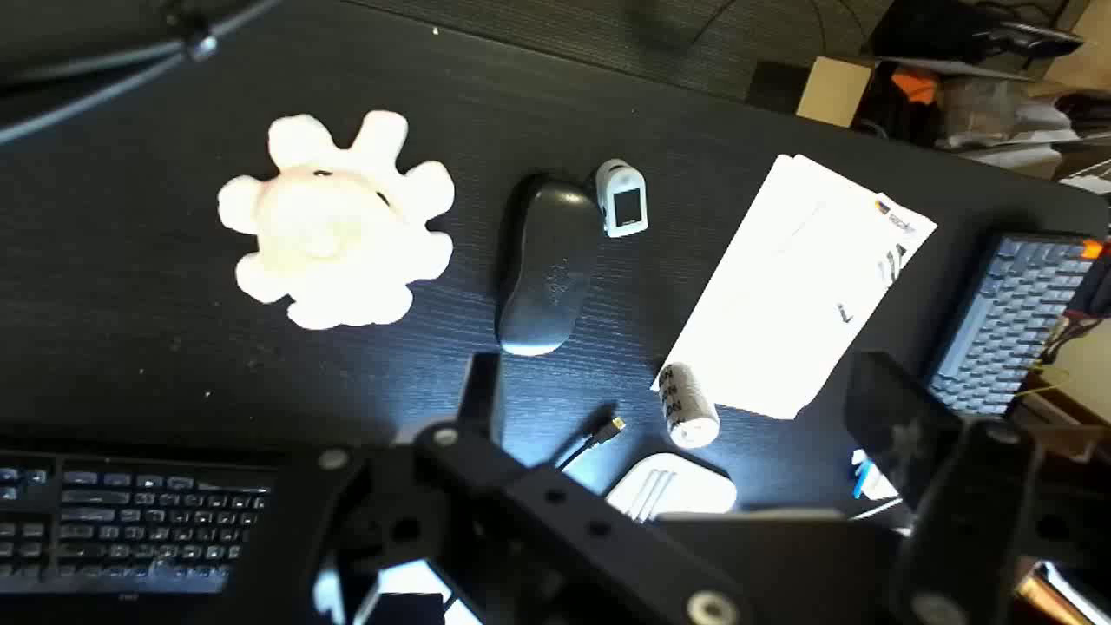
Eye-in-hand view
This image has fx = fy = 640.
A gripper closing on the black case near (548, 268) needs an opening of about 3.4 inches.
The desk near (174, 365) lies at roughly 21.4 inches from the camera.
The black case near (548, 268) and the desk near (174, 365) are 12.9 inches apart.
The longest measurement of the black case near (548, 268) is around 6.6 inches.
